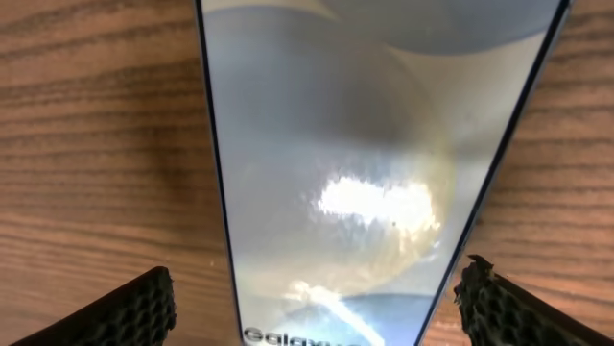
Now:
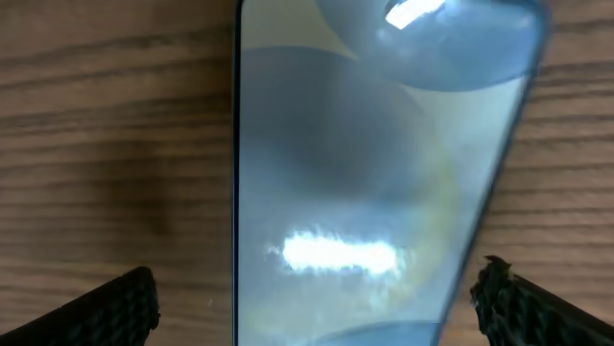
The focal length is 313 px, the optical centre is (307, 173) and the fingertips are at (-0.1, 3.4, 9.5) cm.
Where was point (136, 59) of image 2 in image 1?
[105, 24]
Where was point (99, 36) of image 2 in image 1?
[64, 1]
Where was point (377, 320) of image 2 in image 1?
[372, 291]
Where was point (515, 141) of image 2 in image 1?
[533, 110]
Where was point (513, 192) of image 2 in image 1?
[528, 168]
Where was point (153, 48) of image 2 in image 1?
[118, 12]
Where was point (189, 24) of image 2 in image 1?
out of view
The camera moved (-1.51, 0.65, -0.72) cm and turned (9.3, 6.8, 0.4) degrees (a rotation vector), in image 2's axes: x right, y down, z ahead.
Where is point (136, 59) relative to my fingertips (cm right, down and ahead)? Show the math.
In image 1: (105, 24)
Lens distortion: small
With the camera's turn undone = (105, 24) rotated by (-9.3, -6.8, -0.4) degrees = (62, 74)
Disparity in x = 62 − 136 = -74 px
Pixels from centre = 62 − 307 = -245 px
Depth = (focal length × move right − pixels from centre × move ahead) ÷ disparity = (313 × (-1.51) − (-245) × (-0.72)) ÷ (-74) = (-472.63 − 176.4) ÷ (-74) = -649.03 ÷ (-74) = 8.8 cm
Right of the camera = (x − centre x) × depth ÷ focal length = (136 − 307) × 8.8 ÷ 313 = -4.8 cm
Down from the camera = (y − centre y) × depth ÷ focal length = (59 − 173) × 8.8 ÷ 313 = -3.2 cm
From the fingertips = (right, down, depth) − fingertips = (-4.8, -3.2, 8.8) − (-0.1, 3.4, 9.5) = (-4.7, -6.6, -0.7) cm
Would closing now pinch that exact spot? no
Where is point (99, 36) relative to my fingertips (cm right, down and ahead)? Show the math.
In image 1: (64, 1)
Lens distortion: small
With the camera's turn undone = (64, 1) rotated by (-9.3, -6.8, -0.4) degrees = (19, 50)
Disparity in x = 19 − 99 = -80 px
Pixels from centre = 19 − 307 = -288 px
Depth = (focal length × move right − pixels from centre × move ahead) ÷ disparity = (313 × (-1.51) − (-288) × (-0.72)) ÷ (-80) = (-472.63 − 207.36) ÷ (-80) = -679.99 ÷ (-80) = 8.5 cm
Right of the camera ≈ -5.8 cm
Down from the camera ≈ -3.8 cm
From the fingertips = (right, down, depth) − fingertips = (-5.8, -3.8, 8.5) − (-0.1, 3.4, 9.5) = (-5.7, -7.2, -1.0) cm
Would closing now pinch that exact spot? no
